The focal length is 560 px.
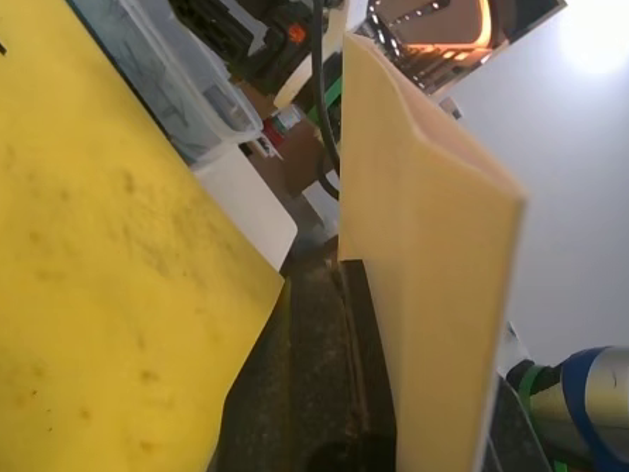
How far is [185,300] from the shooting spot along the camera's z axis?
1.047ft

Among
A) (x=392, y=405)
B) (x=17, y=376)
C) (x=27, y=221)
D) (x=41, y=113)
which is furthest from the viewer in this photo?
(x=41, y=113)

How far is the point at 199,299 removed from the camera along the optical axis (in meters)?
0.336

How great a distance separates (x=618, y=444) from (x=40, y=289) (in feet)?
1.034

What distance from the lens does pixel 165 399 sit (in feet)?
0.823

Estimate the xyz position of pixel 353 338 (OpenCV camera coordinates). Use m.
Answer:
(0.004, 0.012, 0.065)

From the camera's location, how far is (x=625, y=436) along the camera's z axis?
0.314 meters

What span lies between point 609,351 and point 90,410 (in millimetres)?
295

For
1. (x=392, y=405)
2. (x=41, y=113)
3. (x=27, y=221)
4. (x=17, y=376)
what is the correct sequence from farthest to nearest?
(x=41, y=113) → (x=27, y=221) → (x=17, y=376) → (x=392, y=405)

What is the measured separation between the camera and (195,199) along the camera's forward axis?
0.406m

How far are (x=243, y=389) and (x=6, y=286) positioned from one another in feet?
0.588

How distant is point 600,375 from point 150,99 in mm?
378

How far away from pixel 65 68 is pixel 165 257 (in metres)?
0.140

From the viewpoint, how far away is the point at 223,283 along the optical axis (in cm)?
37.6

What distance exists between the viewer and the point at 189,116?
444mm

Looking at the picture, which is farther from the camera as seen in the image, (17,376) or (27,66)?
(27,66)

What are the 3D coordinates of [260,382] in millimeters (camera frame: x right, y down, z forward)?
(-6, 17, 63)

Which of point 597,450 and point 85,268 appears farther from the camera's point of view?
point 597,450

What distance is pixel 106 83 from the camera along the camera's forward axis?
0.381 meters

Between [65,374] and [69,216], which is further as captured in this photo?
[69,216]

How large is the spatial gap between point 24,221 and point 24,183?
25 millimetres

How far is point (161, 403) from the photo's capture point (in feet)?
0.809

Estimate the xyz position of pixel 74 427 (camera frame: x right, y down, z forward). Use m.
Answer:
(-0.087, 0.069, 0.197)
